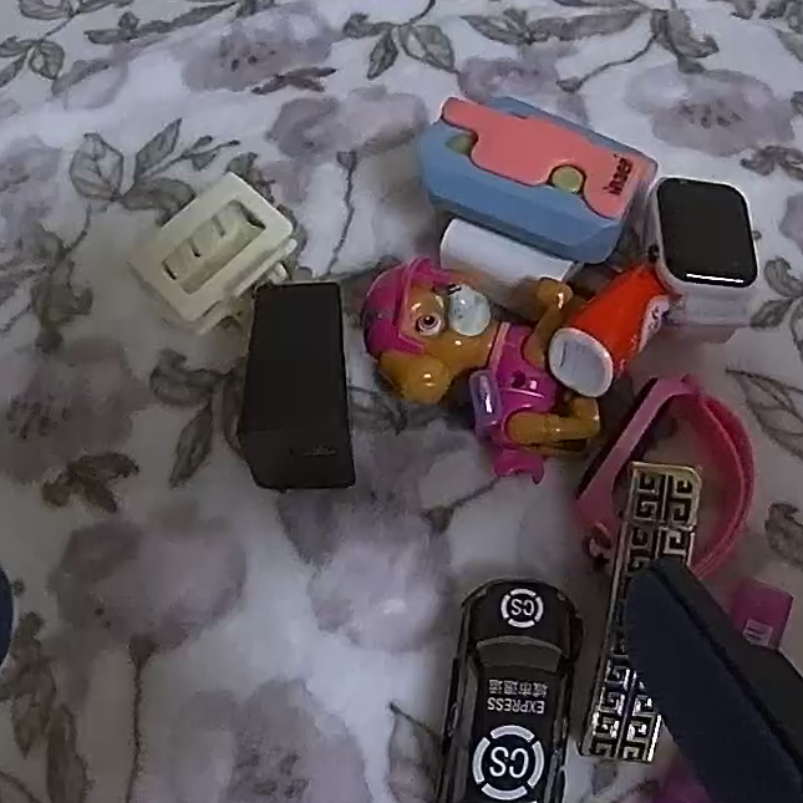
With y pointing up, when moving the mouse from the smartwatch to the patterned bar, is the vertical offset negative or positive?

Negative.

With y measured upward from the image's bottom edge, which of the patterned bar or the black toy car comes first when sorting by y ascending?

The black toy car.

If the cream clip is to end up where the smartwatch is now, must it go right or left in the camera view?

Right.

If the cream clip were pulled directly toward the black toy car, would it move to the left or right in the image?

Right.

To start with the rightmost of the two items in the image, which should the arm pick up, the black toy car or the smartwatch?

The smartwatch.

